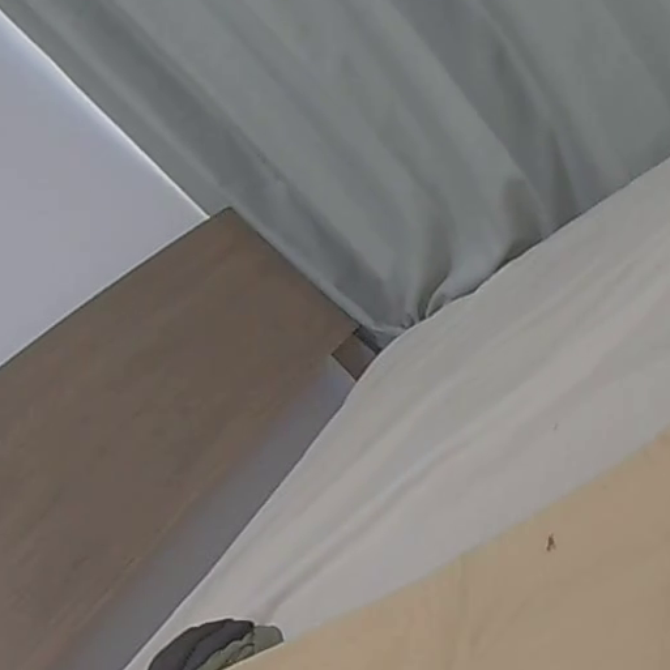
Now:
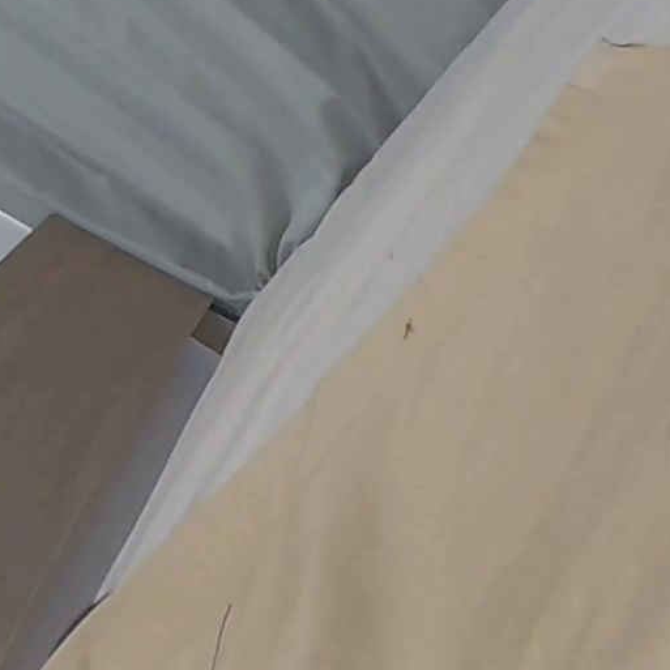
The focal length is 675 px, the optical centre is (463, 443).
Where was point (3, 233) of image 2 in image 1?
[177, 212]
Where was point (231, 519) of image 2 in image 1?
[380, 652]
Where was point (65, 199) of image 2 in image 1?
[244, 198]
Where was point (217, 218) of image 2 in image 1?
[382, 253]
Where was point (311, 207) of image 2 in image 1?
[472, 269]
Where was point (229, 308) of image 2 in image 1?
[371, 338]
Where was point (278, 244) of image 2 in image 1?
[432, 294]
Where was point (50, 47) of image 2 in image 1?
[263, 58]
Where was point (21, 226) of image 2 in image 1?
[197, 211]
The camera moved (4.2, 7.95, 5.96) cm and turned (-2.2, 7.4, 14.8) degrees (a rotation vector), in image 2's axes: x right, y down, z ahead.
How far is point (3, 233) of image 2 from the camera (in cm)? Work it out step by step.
Match in image 1: (177, 212)
Lens distortion: too large to triangulate
Depth by eye ≈ 119.2 cm
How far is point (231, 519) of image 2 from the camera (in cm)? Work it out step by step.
Match in image 1: (380, 652)
Lens distortion: too large to triangulate
Depth by eye ≈ 29.3 cm
